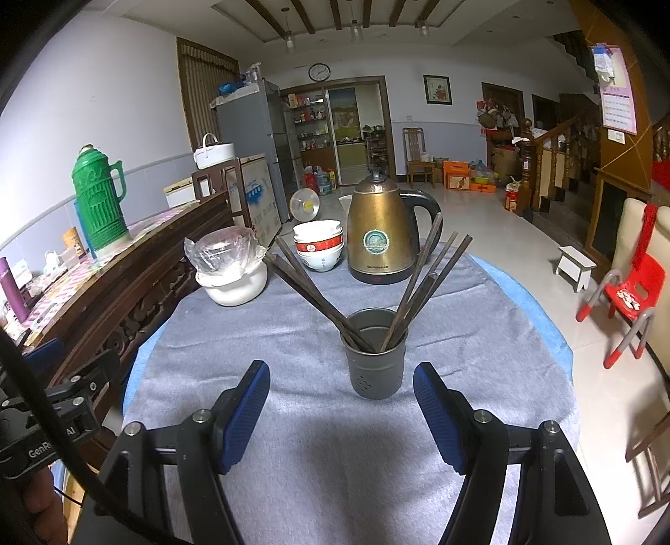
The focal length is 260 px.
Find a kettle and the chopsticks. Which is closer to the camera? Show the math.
Kettle: at (382, 234), depth ≈ 49.7 cm
Chopsticks: at (321, 302), depth ≈ 27.1 cm
Depths: 27.1 < 49.7
Closer to the camera: chopsticks
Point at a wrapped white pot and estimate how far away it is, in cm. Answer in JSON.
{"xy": [232, 272], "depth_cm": 50.4}
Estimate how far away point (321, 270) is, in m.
0.625
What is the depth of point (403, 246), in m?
0.517
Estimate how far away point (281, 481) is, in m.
0.245
